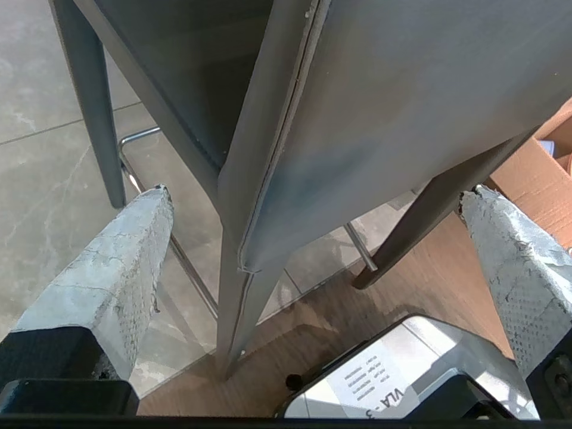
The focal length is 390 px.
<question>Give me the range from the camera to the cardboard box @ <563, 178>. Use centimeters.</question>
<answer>The camera is separated from the cardboard box @ <563, 178> by 84.8 cm.</answer>
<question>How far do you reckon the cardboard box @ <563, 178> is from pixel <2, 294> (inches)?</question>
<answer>The real-world distance between the cardboard box @ <563, 178> and pixel <2, 294> is approximately 45.4 in.</answer>
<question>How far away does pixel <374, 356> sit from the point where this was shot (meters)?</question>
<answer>Seen from the camera, pixel <374, 356> lies at a depth of 0.540 m.</answer>
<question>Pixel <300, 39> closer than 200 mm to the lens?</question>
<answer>Yes.</answer>
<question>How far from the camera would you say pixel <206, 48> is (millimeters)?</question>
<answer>The z-distance from the camera to pixel <206, 48> is 285 mm.</answer>
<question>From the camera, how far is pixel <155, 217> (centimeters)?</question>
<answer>Pixel <155, 217> is at a depth of 10.5 cm.</answer>
